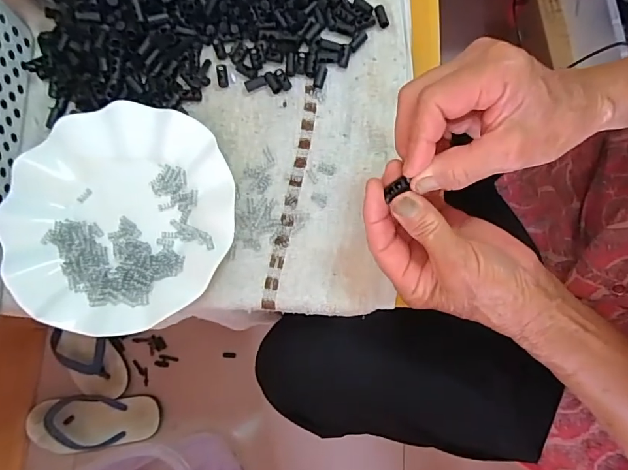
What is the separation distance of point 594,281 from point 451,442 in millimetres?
188

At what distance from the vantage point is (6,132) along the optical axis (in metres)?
0.395

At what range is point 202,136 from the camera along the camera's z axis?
375mm

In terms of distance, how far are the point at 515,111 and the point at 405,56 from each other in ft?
0.569

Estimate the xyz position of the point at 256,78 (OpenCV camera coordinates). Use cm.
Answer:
(-4.8, -13.4, 39.4)

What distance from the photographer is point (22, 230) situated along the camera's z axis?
1.243 ft

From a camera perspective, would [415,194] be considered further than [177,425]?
No

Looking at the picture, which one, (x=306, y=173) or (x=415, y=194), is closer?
(x=415, y=194)

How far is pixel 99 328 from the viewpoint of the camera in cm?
34.7

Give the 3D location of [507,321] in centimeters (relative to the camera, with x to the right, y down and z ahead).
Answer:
(12.4, 5.5, 27.1)

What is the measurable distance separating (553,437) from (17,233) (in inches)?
18.45

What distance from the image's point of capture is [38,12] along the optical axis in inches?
16.92

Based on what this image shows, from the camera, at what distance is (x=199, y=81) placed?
39.7 cm

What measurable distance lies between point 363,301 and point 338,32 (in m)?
0.237

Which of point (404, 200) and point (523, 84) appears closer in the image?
point (523, 84)

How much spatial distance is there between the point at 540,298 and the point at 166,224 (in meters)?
0.290

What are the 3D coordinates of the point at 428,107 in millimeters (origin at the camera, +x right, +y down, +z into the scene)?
(65, -72, 248)

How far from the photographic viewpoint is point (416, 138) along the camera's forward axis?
25.9cm

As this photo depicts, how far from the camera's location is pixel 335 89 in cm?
39.2

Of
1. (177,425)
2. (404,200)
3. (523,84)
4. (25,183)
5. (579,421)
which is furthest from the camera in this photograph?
(177,425)

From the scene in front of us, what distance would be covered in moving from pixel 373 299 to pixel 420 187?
11.4 cm

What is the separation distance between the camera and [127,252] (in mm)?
372

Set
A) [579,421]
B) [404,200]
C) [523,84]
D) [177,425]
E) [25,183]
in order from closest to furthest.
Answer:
[523,84] < [404,200] < [579,421] < [25,183] < [177,425]
